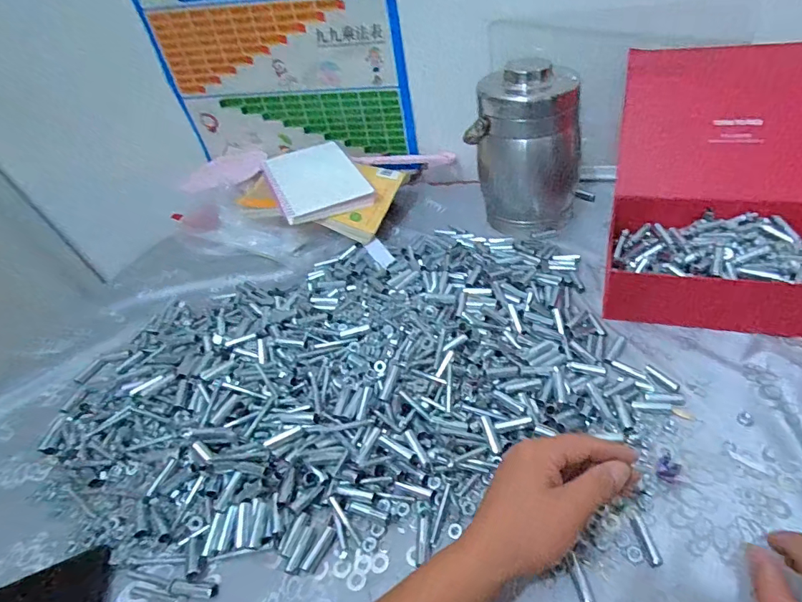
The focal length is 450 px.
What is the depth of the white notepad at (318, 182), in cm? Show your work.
Edge pixels: (274, 196), (361, 172)
Actual size ~ 15.9 cm
Size in pixels = sqrt((361 - 274)**2 + (196 - 172)**2) = 90 px
Distance from the camera = focal length * actual size / size in pixels = 450 * 15.9 / 90 = 79.5 cm
